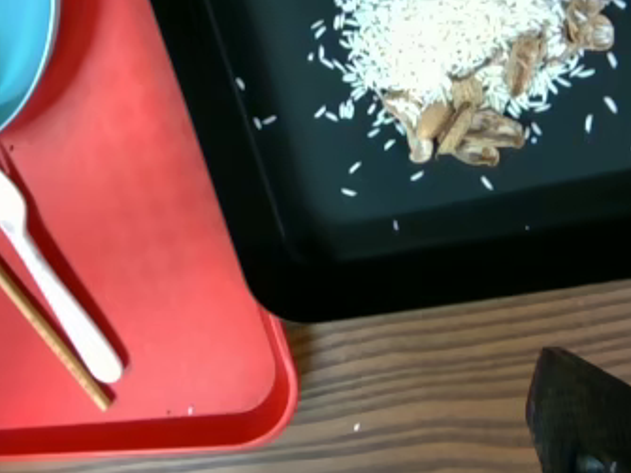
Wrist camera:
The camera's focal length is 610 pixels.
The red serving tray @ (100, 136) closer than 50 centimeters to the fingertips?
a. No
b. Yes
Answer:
b. Yes
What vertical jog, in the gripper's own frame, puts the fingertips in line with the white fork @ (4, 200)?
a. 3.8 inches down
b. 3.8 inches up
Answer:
a. 3.8 inches down
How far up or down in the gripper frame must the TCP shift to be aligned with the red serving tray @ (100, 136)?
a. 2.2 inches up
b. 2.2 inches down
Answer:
b. 2.2 inches down
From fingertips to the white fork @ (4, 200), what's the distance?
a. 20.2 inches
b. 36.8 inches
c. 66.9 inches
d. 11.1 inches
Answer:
d. 11.1 inches
